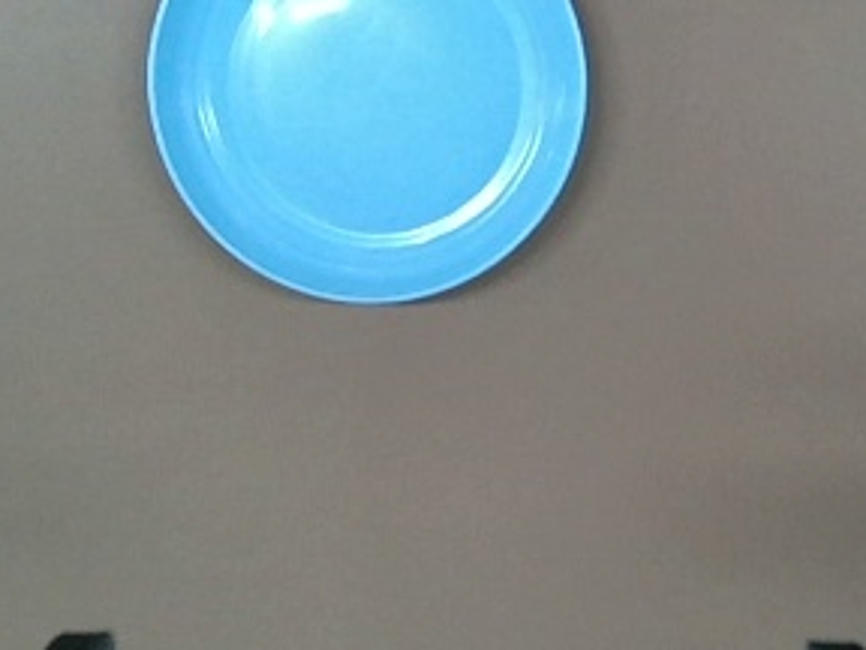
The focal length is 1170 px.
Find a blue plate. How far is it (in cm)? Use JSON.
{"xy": [365, 61], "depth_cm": 54.0}
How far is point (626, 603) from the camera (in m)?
0.58
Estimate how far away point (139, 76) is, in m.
0.55
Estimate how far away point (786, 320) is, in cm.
56.4
